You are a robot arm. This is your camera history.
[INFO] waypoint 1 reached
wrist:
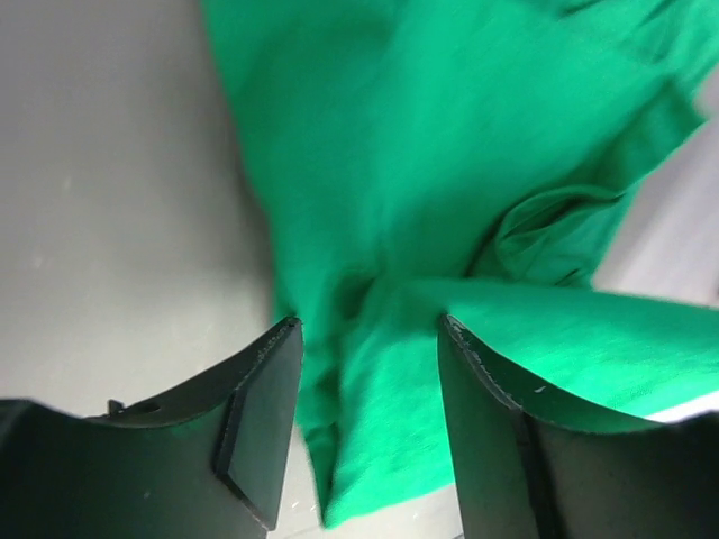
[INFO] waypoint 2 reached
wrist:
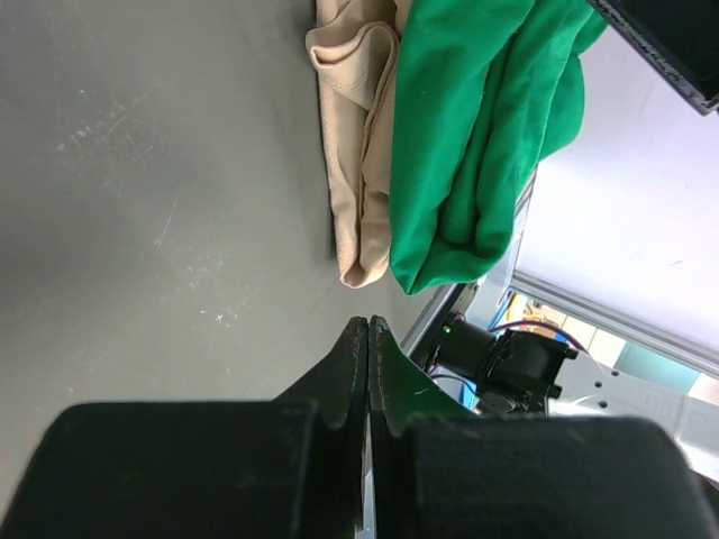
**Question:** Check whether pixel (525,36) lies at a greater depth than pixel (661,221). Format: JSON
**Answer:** {"value": false}

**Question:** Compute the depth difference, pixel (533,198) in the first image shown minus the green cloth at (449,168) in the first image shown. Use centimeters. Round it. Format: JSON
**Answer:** {"value_cm": 3}

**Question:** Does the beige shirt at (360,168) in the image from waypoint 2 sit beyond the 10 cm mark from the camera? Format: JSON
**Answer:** {"value": true}

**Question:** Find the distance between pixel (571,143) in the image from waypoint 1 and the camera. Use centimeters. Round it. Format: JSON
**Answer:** {"value_cm": 18}

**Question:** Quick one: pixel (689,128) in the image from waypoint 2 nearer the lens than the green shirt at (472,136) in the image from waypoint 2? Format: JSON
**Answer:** {"value": false}

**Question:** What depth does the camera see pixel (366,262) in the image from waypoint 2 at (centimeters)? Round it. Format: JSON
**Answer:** {"value_cm": 26}

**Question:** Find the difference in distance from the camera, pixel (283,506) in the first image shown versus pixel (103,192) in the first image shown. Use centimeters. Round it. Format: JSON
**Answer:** {"value_cm": 16}

